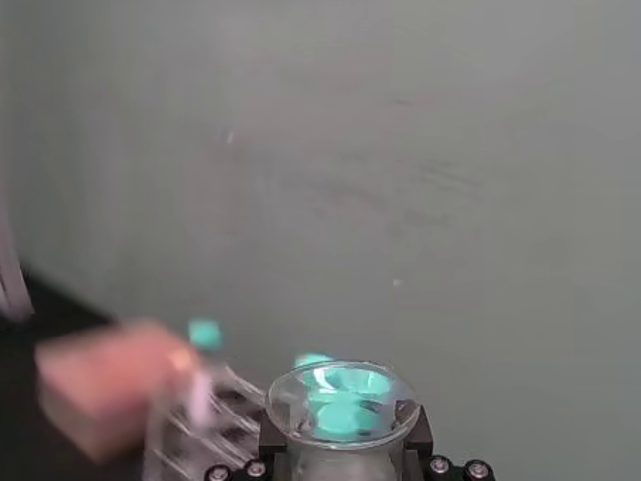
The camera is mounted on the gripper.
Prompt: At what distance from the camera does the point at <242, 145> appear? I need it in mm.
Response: 865 mm

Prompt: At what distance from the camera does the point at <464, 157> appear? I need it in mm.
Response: 669 mm

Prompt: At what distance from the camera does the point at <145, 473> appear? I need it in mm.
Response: 429 mm

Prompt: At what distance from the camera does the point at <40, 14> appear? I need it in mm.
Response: 1116 mm

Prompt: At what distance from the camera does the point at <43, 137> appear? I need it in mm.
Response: 1186 mm

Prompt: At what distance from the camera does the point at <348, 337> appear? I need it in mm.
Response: 809 mm

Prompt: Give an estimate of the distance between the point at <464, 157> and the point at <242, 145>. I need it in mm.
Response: 357 mm

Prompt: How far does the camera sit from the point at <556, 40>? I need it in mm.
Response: 591 mm

